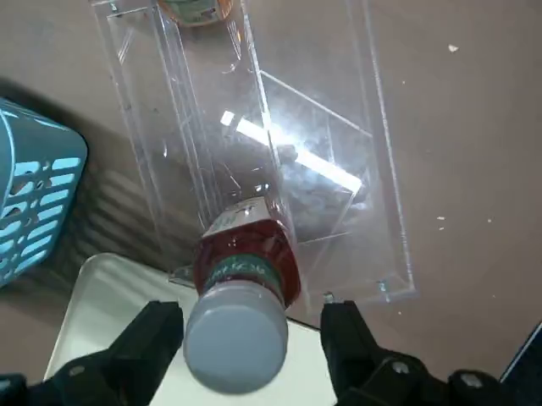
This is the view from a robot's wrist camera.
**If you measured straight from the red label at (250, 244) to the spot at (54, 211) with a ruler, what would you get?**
28.6 centimeters

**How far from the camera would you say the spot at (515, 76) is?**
37.5 centimeters

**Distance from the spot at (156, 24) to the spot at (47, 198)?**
22.0 centimeters

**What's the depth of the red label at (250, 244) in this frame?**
18.3 centimeters

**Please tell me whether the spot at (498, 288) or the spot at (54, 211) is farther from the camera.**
the spot at (498, 288)

